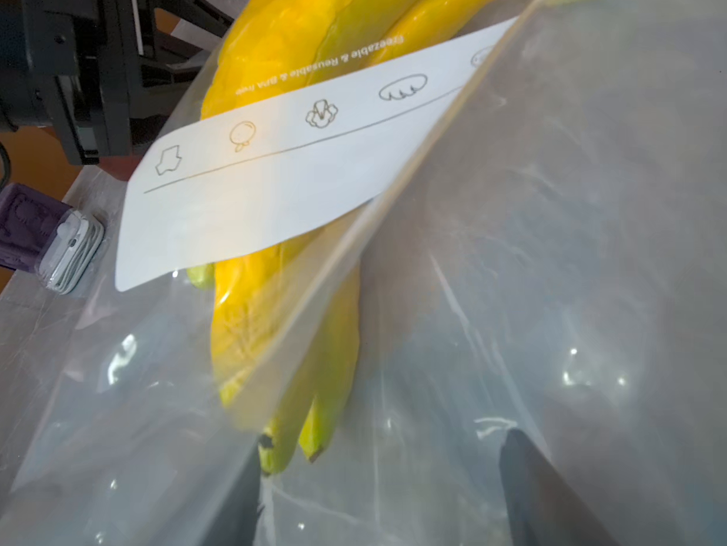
Quick question: if the gripper goes left, does it move away from the white label at [258, 173]?
1: Yes
2: No
2

which way does the white label at [258, 173] need to move to get to the purple block at [14, 230]? left or right?
1: left
2: right
1

would the purple block at [14, 230] travel farther from the camera or closer to it on its way to the white label at [258, 173]?
1: farther
2: closer
2

